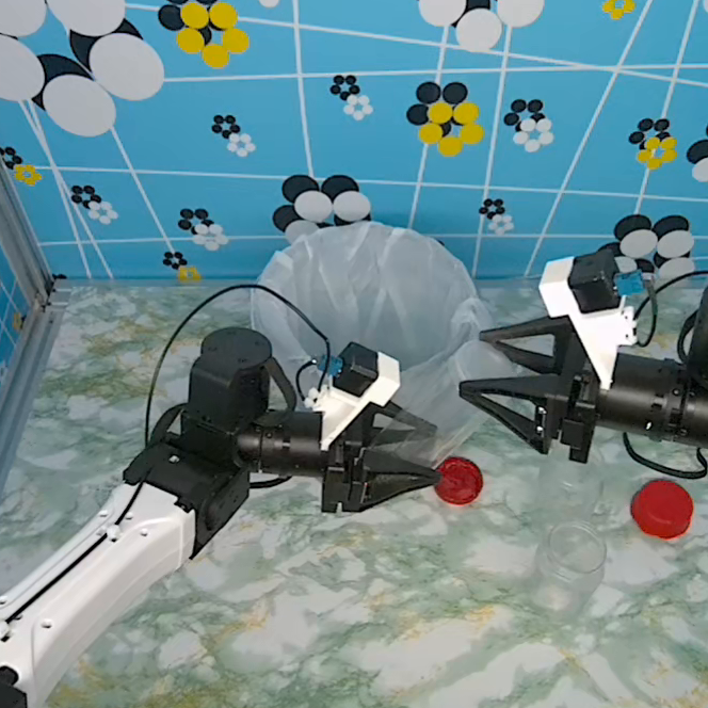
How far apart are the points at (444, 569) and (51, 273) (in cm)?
77.8
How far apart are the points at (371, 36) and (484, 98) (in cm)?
17.1
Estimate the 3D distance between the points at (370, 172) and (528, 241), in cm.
27.8
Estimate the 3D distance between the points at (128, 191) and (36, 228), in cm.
16.9
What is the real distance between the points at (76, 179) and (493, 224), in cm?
61.5
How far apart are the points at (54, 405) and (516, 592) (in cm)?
66.6
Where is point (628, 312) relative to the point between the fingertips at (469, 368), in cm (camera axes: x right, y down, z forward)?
9.7, -3.9, -8.2
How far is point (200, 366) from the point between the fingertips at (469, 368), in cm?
20.8
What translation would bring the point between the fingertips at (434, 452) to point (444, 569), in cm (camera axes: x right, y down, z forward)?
3.2, 16.9, 23.4
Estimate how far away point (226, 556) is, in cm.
94.5
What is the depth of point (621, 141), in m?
1.074
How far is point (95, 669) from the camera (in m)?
0.865
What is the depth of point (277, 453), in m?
0.658
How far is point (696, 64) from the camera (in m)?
0.981
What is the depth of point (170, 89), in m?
1.014
